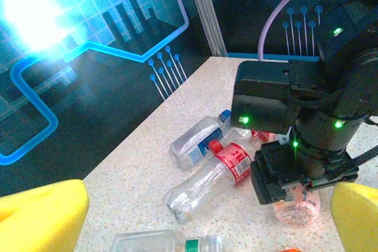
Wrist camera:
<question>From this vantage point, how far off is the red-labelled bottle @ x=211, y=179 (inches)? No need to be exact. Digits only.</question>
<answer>17</answer>
